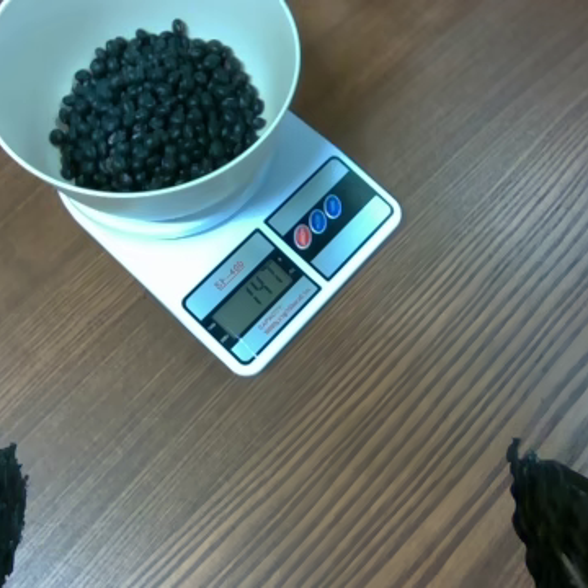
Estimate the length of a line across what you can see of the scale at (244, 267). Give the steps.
Physical size ~ 14.9 cm
Opposite edges: (152, 292), (310, 129)
Size in pixels = sqrt((310 - 152)**2 + (292 - 129)**2) = 227 px
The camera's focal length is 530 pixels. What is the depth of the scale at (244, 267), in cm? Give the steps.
Distance from the camera = focal length * physical size / size in pixels = 530 * 14.9 / 227 = 34.8 cm
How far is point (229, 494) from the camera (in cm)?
30.6
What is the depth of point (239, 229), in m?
0.33
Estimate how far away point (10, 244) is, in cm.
35.1
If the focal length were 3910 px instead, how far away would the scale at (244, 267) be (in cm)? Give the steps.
Distance from the camera = focal length * physical size / size in pixels = 3910 * 14.9 / 227 = 256.6 cm
